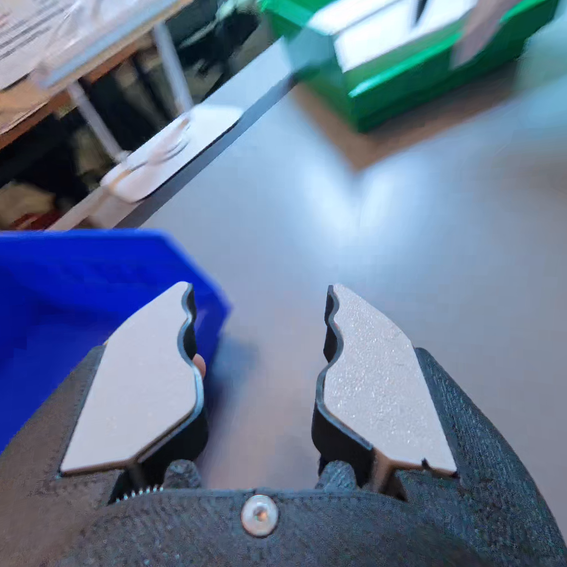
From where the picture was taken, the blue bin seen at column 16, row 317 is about 311 millimetres away.
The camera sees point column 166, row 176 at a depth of 449 millimetres.
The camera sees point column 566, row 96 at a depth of 299 millimetres.
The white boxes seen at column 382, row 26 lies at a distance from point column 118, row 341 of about 462 millimetres.
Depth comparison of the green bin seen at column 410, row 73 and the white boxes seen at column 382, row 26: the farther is the white boxes.
